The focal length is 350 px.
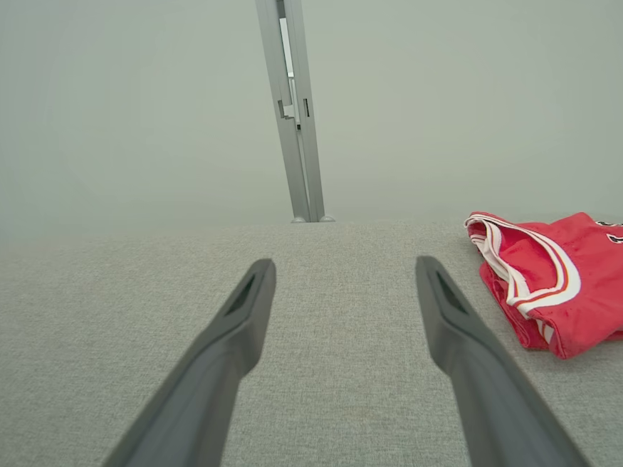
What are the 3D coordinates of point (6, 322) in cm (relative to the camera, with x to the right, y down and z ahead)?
(-32.0, 9.4, 37.8)

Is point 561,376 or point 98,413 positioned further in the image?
point 98,413

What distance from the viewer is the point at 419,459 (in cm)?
20.2

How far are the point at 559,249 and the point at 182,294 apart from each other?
0.374 metres

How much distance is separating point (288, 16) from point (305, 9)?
0.113 ft

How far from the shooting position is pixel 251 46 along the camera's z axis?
2.250 ft

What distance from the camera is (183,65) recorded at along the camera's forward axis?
0.725 meters

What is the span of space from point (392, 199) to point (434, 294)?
2.331 feet

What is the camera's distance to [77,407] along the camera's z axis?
0.888 feet

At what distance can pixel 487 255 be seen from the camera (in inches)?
13.26

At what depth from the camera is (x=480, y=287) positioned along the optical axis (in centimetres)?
32.4

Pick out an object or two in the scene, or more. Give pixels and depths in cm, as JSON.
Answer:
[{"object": "jersey", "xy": [602, 285], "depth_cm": 26.8}]

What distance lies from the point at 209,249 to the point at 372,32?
1.595ft

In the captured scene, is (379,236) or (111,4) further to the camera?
(111,4)

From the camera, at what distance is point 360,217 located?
0.815m

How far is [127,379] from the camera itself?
0.939ft

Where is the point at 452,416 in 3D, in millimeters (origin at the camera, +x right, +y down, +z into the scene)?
(92, 119, 220)

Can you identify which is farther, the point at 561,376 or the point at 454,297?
the point at 561,376
